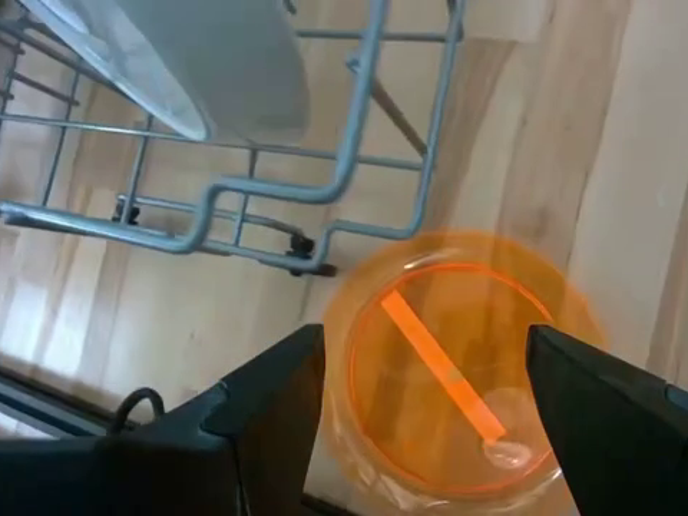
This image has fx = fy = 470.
Work out where to send the fingers, relative to themselves, to reach the small translucent orange plate located at 456,363.

Right: 28 millimeters, down: 82 millimeters, forward: 122 millimeters.

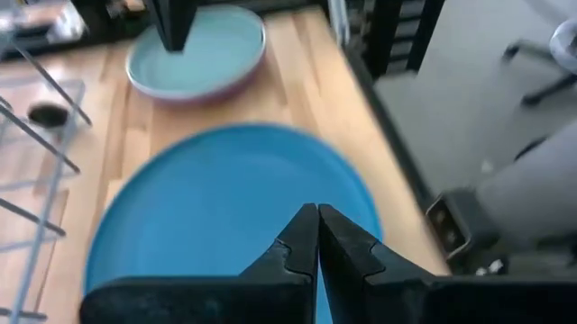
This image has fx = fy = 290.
Work out where to send the fingers, relative to themselves, to reach the teal-green plate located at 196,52.

Left: 152 millimeters, up: 65 millimeters, forward: 362 millimeters.

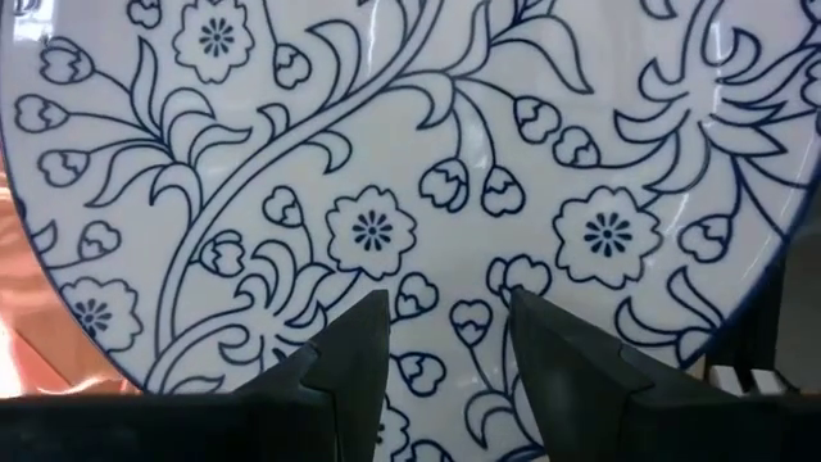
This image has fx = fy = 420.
Work out where to send the fingers, relative to themselves, to reach the patterned plate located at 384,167.

Left: 18 millimeters, up: 34 millimeters, forward: 15 millimeters.

